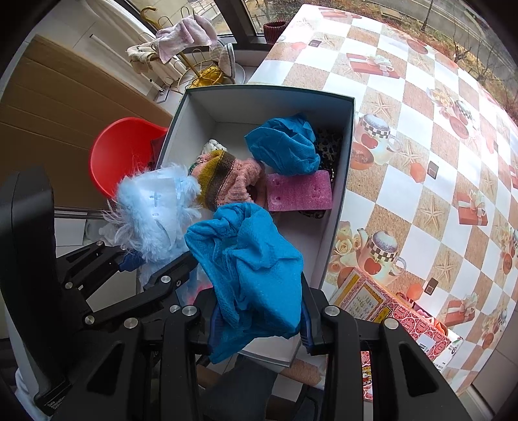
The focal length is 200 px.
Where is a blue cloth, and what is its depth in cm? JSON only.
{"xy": [252, 268], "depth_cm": 8.2}
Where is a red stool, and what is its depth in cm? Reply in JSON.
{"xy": [121, 151], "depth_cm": 50.5}
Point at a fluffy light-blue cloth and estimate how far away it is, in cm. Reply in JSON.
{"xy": [153, 214], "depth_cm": 12.9}
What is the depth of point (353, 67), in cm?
24.3
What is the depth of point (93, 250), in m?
0.123
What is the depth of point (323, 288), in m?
0.253
